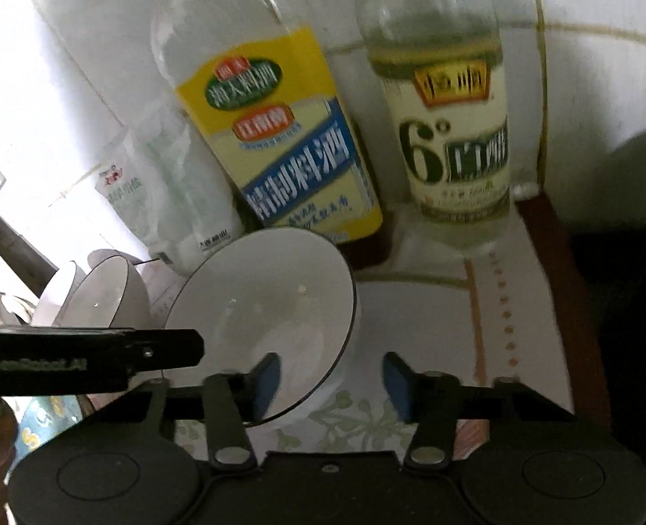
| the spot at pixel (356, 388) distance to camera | 0.18 m |
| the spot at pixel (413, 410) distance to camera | 0.09 m |
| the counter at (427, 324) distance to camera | 0.19 m |
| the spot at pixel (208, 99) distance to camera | 0.14 m |
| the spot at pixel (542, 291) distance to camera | 0.17 m |
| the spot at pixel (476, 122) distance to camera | 0.13 m |
